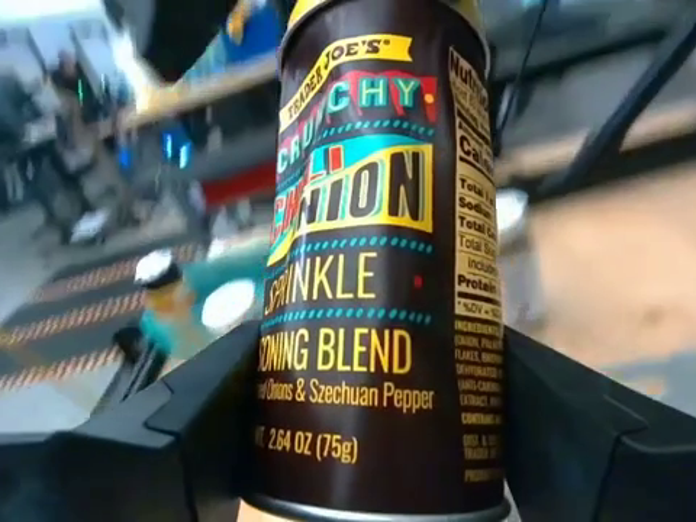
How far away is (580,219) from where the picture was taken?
0.512 meters

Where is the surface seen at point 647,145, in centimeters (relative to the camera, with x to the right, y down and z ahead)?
(35.5, -13.7, 57.2)

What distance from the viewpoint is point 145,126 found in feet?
7.029

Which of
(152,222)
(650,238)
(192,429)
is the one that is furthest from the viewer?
(152,222)

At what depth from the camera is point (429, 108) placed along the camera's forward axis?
88mm

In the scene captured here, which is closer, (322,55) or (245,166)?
(322,55)

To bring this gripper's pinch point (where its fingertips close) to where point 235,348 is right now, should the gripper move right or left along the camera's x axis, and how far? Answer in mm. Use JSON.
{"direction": "left", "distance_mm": 26}

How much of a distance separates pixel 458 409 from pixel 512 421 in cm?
1.8

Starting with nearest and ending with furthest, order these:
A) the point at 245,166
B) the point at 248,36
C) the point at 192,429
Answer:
the point at 192,429 < the point at 248,36 < the point at 245,166

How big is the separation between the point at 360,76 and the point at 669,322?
367 millimetres

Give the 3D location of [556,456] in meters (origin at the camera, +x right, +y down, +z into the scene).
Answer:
(0.032, 0.030, 0.074)

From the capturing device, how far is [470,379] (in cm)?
7.8

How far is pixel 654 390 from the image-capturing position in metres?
0.315

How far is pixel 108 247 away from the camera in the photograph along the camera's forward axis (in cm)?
372.3

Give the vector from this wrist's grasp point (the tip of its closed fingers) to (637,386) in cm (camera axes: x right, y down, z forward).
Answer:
(18.8, 6.4, 21.1)

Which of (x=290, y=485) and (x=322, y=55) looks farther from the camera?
(x=322, y=55)

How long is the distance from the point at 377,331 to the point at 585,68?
3.415ft

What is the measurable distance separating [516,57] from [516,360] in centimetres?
101.9

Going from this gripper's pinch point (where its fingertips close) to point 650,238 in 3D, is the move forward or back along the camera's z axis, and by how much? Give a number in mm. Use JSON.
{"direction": "forward", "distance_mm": 340}

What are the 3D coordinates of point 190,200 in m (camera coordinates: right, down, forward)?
(-0.792, -0.302, 2.328)

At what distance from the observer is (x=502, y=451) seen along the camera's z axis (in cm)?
8.3

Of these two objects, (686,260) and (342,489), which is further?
(686,260)

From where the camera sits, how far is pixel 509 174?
2.067ft

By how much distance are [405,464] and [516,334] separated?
0.041 meters

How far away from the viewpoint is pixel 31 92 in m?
3.397

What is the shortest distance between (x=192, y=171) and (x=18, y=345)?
1.648 meters

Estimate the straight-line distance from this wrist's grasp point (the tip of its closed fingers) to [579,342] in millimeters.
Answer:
313
